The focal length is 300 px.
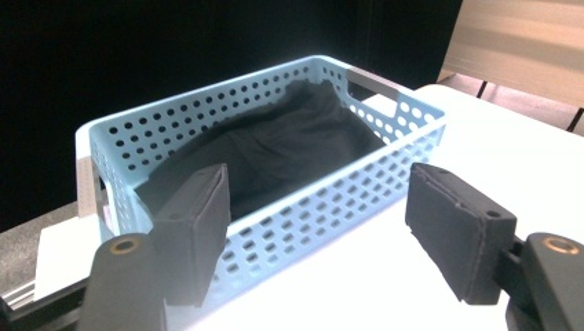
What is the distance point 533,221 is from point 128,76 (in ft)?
3.557

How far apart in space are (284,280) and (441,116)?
0.632 ft

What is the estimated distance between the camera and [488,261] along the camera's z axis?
2.69 inches

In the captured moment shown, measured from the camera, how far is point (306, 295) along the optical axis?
229 mm

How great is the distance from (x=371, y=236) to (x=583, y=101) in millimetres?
1355

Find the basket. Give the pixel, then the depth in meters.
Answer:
(289, 228), 0.214 meters

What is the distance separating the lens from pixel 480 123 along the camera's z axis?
1.275 ft

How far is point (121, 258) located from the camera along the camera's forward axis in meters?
0.060

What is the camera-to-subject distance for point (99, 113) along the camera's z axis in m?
1.011

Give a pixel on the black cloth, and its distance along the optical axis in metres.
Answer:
(276, 155), 0.331 metres

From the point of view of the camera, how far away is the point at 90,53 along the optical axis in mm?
908

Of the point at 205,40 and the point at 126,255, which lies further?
the point at 205,40

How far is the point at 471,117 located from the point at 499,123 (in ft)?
0.110

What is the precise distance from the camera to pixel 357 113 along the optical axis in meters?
0.357

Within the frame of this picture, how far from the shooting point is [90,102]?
0.983 metres

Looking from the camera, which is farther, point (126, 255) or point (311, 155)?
point (311, 155)

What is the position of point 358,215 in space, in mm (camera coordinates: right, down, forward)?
(59, 44, 262)

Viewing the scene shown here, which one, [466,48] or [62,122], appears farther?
[466,48]

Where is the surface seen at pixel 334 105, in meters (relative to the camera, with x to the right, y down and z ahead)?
(0.052, -0.072, 0.364)
